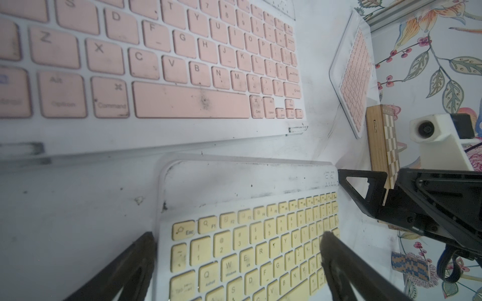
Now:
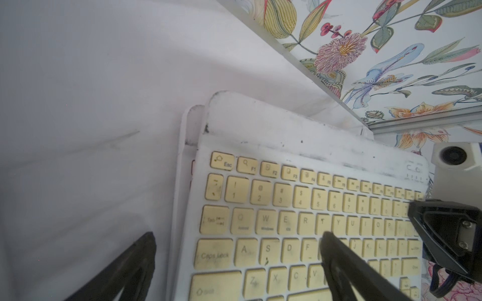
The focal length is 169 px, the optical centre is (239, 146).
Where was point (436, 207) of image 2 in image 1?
moved
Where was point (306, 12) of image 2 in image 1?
out of view
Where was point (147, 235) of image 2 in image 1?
on the gripper
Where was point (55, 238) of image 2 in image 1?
out of view
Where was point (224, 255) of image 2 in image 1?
out of view
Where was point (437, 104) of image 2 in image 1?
out of view
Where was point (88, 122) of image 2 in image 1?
out of view
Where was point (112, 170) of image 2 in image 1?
out of view
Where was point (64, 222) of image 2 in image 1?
out of view
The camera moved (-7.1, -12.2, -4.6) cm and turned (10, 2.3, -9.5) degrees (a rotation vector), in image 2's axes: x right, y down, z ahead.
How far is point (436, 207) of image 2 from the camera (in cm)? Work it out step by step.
Same point in image 1: it moved, so can't triangulate
Depth ≈ 16.4 cm
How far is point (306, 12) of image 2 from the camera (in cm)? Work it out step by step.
Same point in image 1: out of view, so can't triangulate
Depth ≈ 21.8 cm
